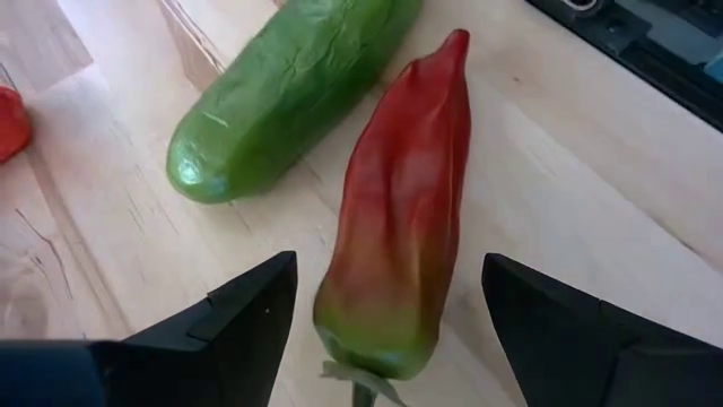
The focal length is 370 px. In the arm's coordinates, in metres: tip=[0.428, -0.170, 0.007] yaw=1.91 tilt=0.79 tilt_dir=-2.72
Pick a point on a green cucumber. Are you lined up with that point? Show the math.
Green cucumber: at (288, 95)
Spot straight below the gripper: (397, 270)
Offset right in the image ≈ -0.035 m
Offset up in the image ≈ 0.058 m
Image right, in the arm's axes = (cos(yaw), sin(yaw)) = (cos(1.91), sin(1.91)) = (-0.333, 0.943)
Image up, in the arm's axes = (-sin(yaw), cos(yaw)) = (-0.943, -0.333)
Move = offset right × image right + offset up × image up = -0.035 × (-0.333, 0.943) + 0.058 × (-0.943, -0.333) = (-0.043, -0.052) m
Goal = tip + move = (0.428, -0.170) + (-0.043, -0.052) = (0.385, -0.222) m
Length of the move = √((-0.043)² + (-0.052)²) = 0.067 m
Lined up (within 0.02 m)? 0.067 ≥ 0.02, so no
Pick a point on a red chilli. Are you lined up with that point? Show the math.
Red chilli: at (407, 204)
Spot straight below the gripper: (397, 270)
Offset right in the image ≈ 0.003 m
Offset up in the image ≈ 0.016 m
Image right, in the arm's axes = (cos(yaw), sin(yaw)) = (cos(1.91), sin(1.91)) = (-0.333, 0.943)
Image up, in the arm's axes = (-sin(yaw), cos(yaw)) = (-0.943, -0.333)
Move = offset right × image right + offset up × image up = 0.003 × (-0.333, 0.943) + 0.016 × (-0.943, -0.333) = (-0.016, -0.002) m
Goal = tip + move = (0.428, -0.170) + (-0.016, -0.002) = (0.412, -0.172) m
Length of the move = √((-0.016)² + (-0.002)²) = 0.016 m
Lined up (within 0.02 m)? 0.016 < 0.02, so yes
